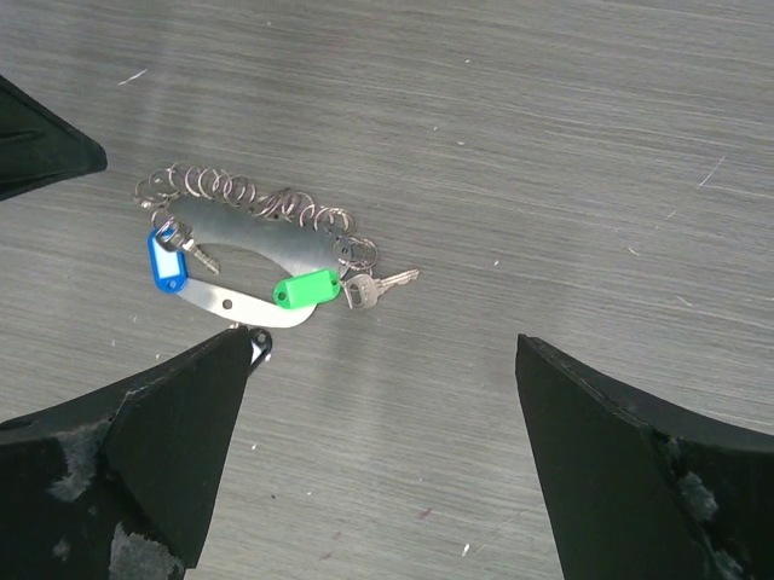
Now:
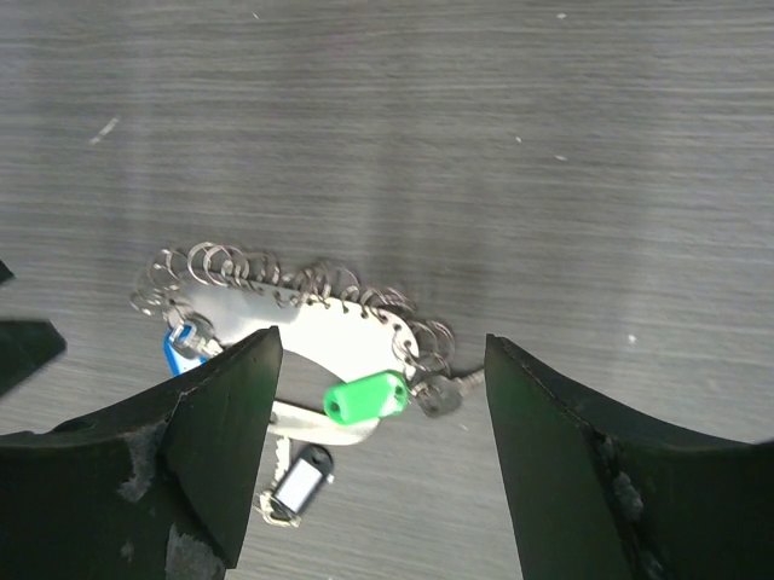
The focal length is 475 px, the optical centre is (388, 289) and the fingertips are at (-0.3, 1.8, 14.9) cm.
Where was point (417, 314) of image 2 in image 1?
[353, 233]
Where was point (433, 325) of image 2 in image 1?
[364, 242]
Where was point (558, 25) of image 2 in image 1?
[465, 66]
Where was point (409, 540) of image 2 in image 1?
[324, 409]
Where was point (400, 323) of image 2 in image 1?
[341, 236]
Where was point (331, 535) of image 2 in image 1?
[261, 406]
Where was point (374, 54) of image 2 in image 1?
[347, 62]
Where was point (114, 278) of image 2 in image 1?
[113, 186]
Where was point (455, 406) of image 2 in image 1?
[373, 302]
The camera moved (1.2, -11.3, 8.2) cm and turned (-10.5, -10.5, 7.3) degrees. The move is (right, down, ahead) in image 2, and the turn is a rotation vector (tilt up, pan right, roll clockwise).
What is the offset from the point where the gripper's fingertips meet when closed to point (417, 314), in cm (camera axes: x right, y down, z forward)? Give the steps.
In image 1: (353, 233)
Lens distortion: small
Without the rotation = (353, 233) rotated by (10.5, 10.5, -7.3) degrees = (428, 141)
Parallax in y = 141 - 314 = -173 px
Pixels from centre = 141 - 289 = -148 px
Depth = (focal length · move down - pixels from centre · move ahead) / parallax = (475 · (-11.3) - (-148) · 8.2) / (-173) = (-5367.5 - (-1213.6)) / (-173) = -4153.9 / (-173) = 24.0 cm
Right of the camera = (x - centre x) · depth / focal length = (417 - 388) · 24.0 / 475 = 1.5 cm
Down from the camera = (y - centre y) · depth / focal length = (314 - 289) · 24.0 / 475 = 1.3 cm
From the fingertips = (right, down, depth) - fingertips = (1.5, 1.3, 24.0) - (-0.3, 1.8, 14.9) = (1.8, -0.5, 9.1) cm
Would closing now pinch that exact spot? no
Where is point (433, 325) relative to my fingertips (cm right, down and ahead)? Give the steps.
In image 1: (364, 242)
Lens distortion: small
Without the rotation = (364, 242) rotated by (10.5, 10.5, -7.3) degrees = (440, 149)
Parallax in y = 149 - 325 = -176 px
Pixels from centre = 149 - 289 = -140 px
Depth = (focal length · move down - pixels from centre · move ahead) / parallax = (475 · (-11.3) - (-140) · 8.2) / (-176) = (-5367.5 - (-1148)) / (-176) = -4219.5 / (-176) = 24.0 cm
Right of the camera = (x - centre x) · depth / focal length = (433 - 388) · 24.0 / 475 = 2.3 cm
Down from the camera = (y - centre y) · depth / focal length = (325 - 289) · 24.0 / 475 = 1.8 cm
From the fingertips = (right, down, depth) - fingertips = (2.3, 1.8, 24.0) - (-0.3, 1.8, 14.9) = (2.6, 0.0, 9.1) cm
Would closing now pinch that exact spot? no
